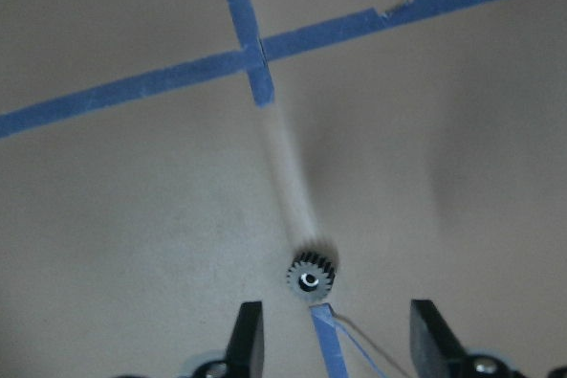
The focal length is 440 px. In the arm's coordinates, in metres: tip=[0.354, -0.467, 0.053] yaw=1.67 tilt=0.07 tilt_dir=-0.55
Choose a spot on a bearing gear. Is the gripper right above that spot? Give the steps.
Bearing gear: at (311, 275)
Going straight down, the gripper lands at: (332, 264)
Offset right in the picture ≈ -0.011 m
Offset up in the picture ≈ -0.006 m
Picture right, in the arm's axes = (cos(yaw), sin(yaw)) = (cos(1.67), sin(1.67)) = (-0.099, 0.995)
Picture up, in the arm's axes = (-sin(yaw), cos(yaw)) = (-0.995, -0.099)
Move = offset right · picture right + offset up · picture up = -0.011 · (-0.099, 0.995) + (-0.006) · (-0.995, -0.099) = (0.007, -0.010) m
New position = tip + move = (0.354, -0.467) + (0.007, -0.010) = (0.361, -0.477) m
Distance to move = √(0.007² + (-0.010)²) = 0.012 m
Lined up (within 0.02 m)? 0.012 < 0.02, so yes
